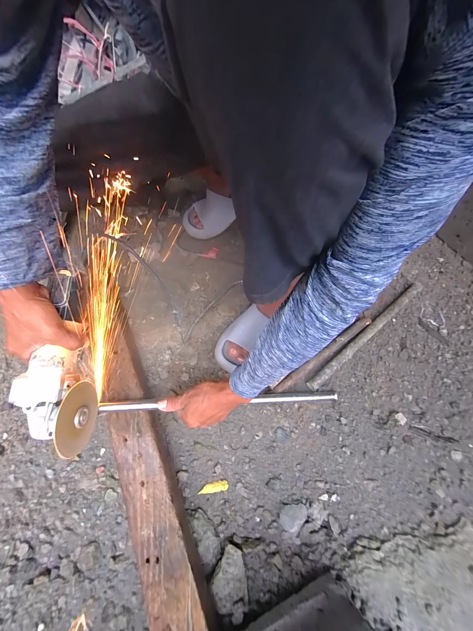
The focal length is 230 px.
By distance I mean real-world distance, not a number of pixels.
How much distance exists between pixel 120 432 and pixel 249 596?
0.338m

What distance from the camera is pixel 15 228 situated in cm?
29.7

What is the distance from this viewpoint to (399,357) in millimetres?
530

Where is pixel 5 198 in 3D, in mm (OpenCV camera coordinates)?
(-283, -143, 280)

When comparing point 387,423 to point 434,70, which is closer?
point 434,70

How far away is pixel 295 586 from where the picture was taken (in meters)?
0.367

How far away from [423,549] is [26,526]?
0.683 m

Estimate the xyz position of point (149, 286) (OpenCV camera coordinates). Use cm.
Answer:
(-21.4, -7.2, 56.2)

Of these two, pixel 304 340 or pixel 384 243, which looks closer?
pixel 384 243

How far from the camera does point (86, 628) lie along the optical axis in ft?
1.149

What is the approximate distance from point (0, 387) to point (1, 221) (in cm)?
42.4

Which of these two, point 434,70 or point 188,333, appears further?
point 188,333

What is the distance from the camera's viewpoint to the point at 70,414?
325 millimetres

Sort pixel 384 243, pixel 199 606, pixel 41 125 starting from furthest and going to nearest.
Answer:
pixel 199 606
pixel 41 125
pixel 384 243

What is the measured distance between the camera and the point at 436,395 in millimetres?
492

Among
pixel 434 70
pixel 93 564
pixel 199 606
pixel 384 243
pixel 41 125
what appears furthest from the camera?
pixel 93 564

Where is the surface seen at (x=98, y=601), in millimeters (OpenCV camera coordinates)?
(-222, 459, 368)

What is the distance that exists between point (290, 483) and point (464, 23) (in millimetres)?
565

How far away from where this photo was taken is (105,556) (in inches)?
15.53

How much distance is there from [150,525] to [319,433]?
34.0cm

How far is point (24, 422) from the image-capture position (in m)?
0.483

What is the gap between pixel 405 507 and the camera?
0.411 metres

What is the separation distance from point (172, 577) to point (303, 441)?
0.973 feet
